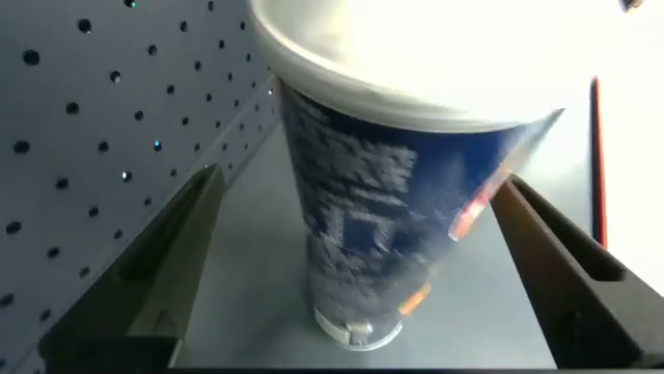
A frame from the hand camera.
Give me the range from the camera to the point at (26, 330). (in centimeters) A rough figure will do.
17 cm.

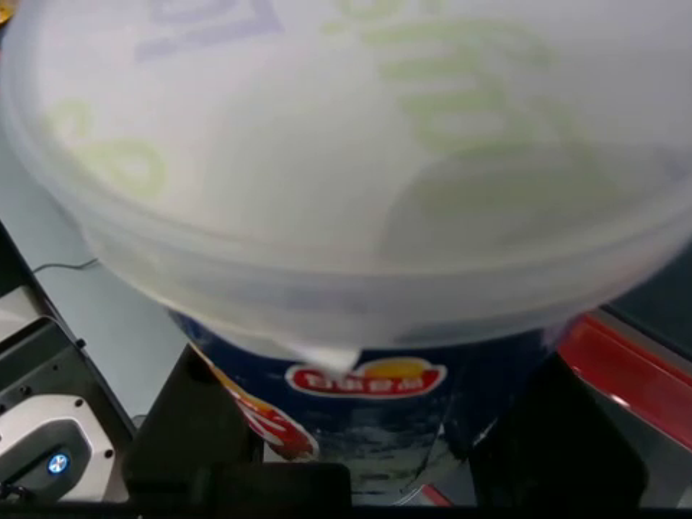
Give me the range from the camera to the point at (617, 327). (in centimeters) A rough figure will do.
26 cm.

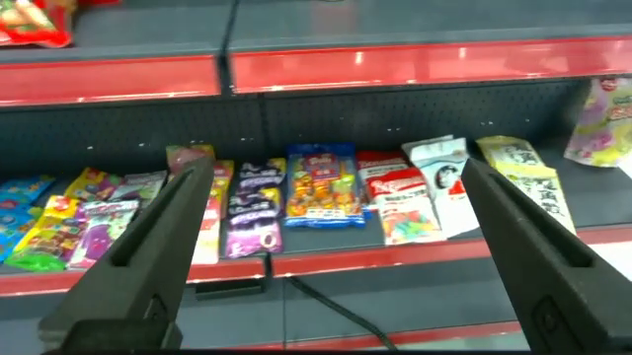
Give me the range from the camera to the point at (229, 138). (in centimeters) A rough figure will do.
76 cm.

